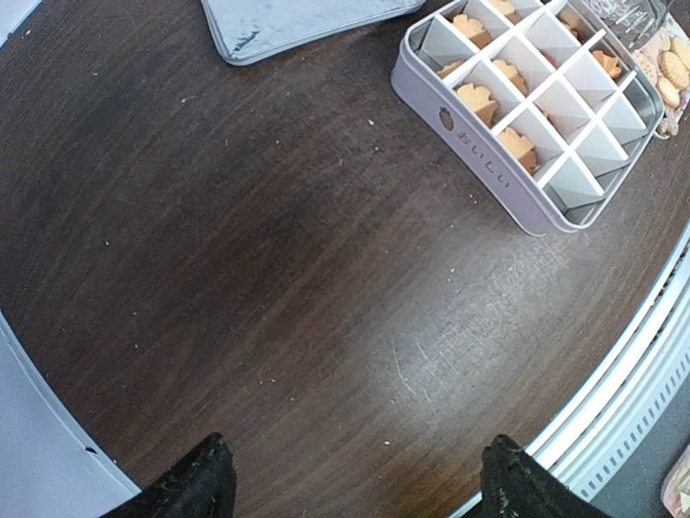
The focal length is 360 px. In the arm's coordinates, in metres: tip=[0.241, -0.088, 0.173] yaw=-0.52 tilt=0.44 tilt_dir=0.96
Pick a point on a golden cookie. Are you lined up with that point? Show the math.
Golden cookie: at (478, 99)
Spot straight below the gripper: (348, 347)
Error right in the picture ~ 0.092 m
Error up in the picture ~ 0.178 m
Picture right, in the arm's axes = (cos(yaw), sin(yaw)) = (cos(-0.52), sin(-0.52)) = (0.868, -0.497)
Picture up, in the arm's axes = (-sin(yaw), cos(yaw)) = (0.497, 0.868)
Move = error right * picture right + error up * picture up = 0.092 * (0.868, -0.497) + 0.178 * (0.497, 0.868) = (0.168, 0.109) m
Goal = tip + move = (0.241, -0.088) + (0.168, 0.109) = (0.409, 0.021) m
Length of the move = sqrt(0.168**2 + 0.109**2) = 0.200 m
Lined up (within 0.02 m)? 0.200 >= 0.02, so no
